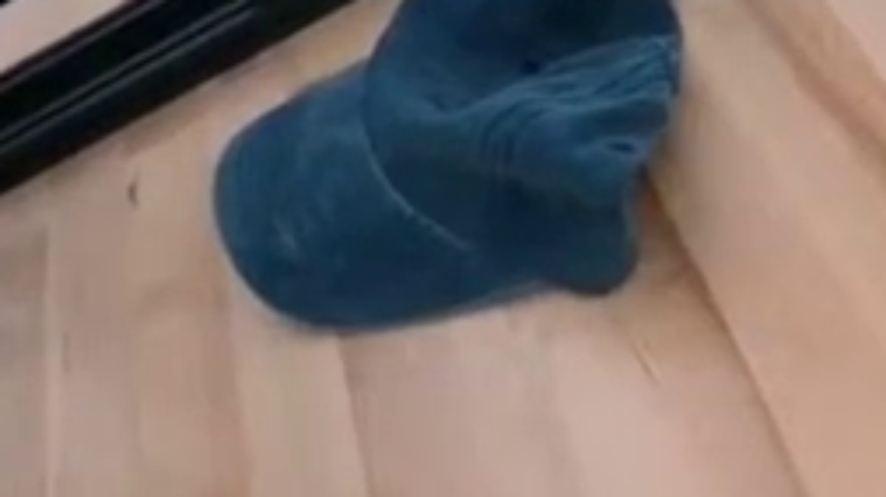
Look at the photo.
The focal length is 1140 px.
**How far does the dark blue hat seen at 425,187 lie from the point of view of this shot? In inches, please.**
about 16.2in

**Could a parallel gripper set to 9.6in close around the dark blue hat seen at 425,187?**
yes

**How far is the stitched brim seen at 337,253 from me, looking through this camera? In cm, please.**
about 42.9cm

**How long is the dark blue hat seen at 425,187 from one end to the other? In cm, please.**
about 18.9cm

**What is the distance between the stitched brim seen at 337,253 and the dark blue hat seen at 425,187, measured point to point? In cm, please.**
about 4.6cm

